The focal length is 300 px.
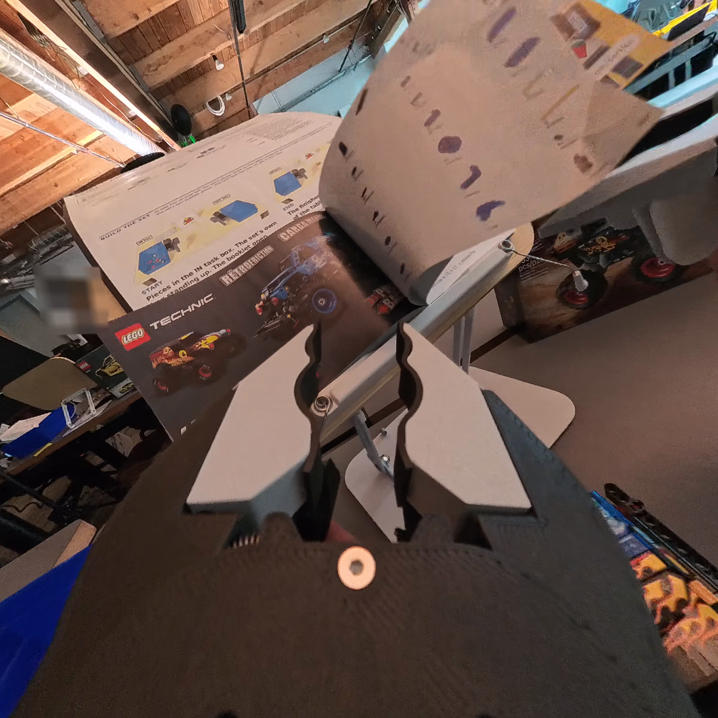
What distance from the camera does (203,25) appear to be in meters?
3.873

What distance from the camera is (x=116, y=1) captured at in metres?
2.891

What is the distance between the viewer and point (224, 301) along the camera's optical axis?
8.37 inches

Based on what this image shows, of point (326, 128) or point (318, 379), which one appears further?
point (326, 128)

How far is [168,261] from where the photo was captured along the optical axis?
240mm

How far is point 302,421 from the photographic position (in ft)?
0.269

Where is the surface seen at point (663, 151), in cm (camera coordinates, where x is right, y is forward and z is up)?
(13.5, 13.4, 9.2)

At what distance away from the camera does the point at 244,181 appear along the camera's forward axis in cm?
28.0

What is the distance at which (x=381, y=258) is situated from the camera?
0.204 metres

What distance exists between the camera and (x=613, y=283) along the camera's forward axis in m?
0.354

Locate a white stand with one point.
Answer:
(516, 404)

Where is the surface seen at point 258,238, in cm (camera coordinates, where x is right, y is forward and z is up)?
(-8.3, 25.0, 10.0)

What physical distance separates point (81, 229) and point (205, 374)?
203 millimetres

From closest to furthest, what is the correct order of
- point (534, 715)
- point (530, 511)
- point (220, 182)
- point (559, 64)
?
point (534, 715) < point (530, 511) < point (559, 64) < point (220, 182)

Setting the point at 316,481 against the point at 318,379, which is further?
the point at 318,379

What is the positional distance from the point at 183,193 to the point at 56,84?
12.524 ft

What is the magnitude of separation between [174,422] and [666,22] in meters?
3.534

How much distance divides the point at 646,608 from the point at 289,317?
19.6 centimetres

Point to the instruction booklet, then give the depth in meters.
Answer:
[241, 310], 0.210 meters
